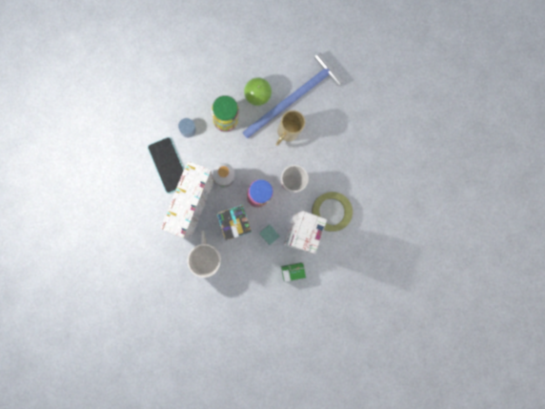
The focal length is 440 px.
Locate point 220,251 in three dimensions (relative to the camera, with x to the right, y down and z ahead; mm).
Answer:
(-150, 134, 1257)

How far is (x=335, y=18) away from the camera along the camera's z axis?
1.343 metres

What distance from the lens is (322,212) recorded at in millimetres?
1293

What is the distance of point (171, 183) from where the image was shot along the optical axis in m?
1.250

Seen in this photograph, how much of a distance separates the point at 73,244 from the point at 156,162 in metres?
0.333

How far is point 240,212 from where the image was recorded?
1088 mm

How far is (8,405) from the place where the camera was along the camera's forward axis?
116.9cm

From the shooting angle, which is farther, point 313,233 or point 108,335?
point 108,335

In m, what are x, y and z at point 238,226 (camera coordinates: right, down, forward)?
(-0.084, 0.054, 1.085)

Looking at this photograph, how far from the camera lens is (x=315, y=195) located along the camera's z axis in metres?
1.295

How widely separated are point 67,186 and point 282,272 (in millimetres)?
668

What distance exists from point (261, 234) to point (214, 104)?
38.1cm

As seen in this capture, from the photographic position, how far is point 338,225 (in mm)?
1270

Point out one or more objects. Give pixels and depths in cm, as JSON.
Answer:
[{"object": "bottle", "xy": [223, 175], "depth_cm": 113.8}, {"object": "jar", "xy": [259, 193], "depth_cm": 113.6}, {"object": "box", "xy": [305, 232], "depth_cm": 111.5}, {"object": "cylinder", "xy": [187, 128], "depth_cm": 122.5}]

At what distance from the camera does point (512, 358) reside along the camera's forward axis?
131.2cm

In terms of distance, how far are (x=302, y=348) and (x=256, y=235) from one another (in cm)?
34.2
